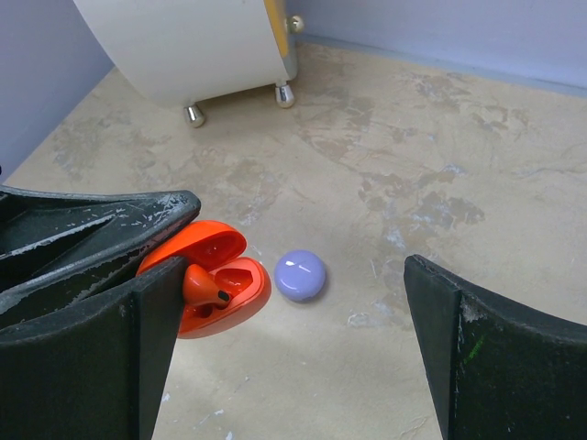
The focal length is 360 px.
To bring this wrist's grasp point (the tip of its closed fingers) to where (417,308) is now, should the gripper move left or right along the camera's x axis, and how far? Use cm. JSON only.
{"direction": "right", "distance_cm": 4.5}

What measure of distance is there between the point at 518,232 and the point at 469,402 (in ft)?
0.977

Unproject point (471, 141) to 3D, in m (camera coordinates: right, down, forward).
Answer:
(0.190, -0.092, 0.395)

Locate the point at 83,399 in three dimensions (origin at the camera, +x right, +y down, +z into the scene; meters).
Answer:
(-0.047, 0.038, 0.077)

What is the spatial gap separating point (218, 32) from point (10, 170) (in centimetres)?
42.3

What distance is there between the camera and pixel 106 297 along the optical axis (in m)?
0.097

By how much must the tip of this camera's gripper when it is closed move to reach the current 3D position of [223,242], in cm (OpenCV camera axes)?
(-3.0, -0.9, -0.1)

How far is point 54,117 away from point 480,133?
0.617 m

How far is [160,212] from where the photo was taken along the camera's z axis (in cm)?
14.7

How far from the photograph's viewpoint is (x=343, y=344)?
32.4cm

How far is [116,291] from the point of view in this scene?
0.332 feet

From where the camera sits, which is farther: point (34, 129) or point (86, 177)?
point (34, 129)

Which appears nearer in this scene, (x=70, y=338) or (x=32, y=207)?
(x=70, y=338)

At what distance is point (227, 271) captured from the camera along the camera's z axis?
0.508 ft

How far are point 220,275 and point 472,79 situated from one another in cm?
42.2

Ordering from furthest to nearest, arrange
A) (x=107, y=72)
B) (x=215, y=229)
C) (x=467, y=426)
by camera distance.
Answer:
(x=107, y=72) → (x=215, y=229) → (x=467, y=426)

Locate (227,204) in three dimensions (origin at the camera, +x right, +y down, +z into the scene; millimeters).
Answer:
(-84, -23, 419)

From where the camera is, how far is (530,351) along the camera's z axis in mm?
69

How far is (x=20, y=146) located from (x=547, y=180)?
70.5cm

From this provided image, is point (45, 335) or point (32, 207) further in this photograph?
point (32, 207)

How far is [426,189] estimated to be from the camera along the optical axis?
379 mm

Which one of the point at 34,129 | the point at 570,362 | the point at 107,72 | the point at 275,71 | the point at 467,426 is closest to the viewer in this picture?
the point at 570,362

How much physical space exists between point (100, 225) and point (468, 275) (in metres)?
0.304

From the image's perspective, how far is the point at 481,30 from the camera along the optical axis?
1.377ft

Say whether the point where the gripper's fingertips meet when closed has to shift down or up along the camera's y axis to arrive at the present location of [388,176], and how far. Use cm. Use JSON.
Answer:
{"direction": "up", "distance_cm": 6.9}

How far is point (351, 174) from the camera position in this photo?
1.330ft

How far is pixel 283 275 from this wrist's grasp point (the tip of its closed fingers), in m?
0.199
